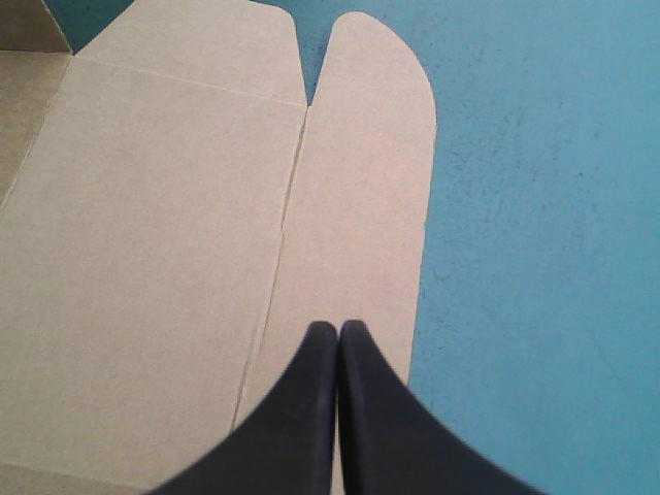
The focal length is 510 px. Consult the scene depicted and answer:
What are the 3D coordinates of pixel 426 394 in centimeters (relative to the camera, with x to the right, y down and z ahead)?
(6.1, 10.7, 31.9)

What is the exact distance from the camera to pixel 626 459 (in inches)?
12.23

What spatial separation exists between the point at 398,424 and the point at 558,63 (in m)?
0.43

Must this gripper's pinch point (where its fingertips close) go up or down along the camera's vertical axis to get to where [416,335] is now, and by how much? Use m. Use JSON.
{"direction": "down", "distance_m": 0.041}

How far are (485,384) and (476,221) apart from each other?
0.11 meters

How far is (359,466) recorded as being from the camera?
2.72 inches

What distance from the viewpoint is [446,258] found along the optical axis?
1.168 ft

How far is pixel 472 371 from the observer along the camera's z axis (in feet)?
1.07

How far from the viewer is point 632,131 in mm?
405

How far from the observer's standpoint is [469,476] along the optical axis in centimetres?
6.2

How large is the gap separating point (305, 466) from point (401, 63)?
0.38 meters

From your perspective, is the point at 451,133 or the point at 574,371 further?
the point at 451,133

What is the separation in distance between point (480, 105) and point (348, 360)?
35.2cm

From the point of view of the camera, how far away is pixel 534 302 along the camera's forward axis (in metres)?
0.35

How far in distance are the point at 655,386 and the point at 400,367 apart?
0.17 metres

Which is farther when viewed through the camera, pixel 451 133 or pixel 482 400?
pixel 451 133

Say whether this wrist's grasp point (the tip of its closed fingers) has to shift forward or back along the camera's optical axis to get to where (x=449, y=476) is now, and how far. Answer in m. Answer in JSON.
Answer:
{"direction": "back", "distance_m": 0.060}

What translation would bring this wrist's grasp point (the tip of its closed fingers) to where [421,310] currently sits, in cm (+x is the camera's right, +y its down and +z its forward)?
(6.0, 2.6, 21.7)

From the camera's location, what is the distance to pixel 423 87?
0.40 m

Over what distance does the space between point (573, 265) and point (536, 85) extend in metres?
0.15

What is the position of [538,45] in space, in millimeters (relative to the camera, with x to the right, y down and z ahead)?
(177, -150, 434)

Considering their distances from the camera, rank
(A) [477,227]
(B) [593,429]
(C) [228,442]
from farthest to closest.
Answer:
(A) [477,227] > (B) [593,429] > (C) [228,442]

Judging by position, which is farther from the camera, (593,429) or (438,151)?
(438,151)

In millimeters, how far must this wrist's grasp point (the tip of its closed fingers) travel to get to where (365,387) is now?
34

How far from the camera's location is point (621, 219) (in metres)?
0.37

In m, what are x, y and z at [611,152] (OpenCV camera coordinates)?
(0.217, -0.055, 0.397)

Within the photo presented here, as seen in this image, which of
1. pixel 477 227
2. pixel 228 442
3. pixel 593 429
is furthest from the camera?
pixel 477 227
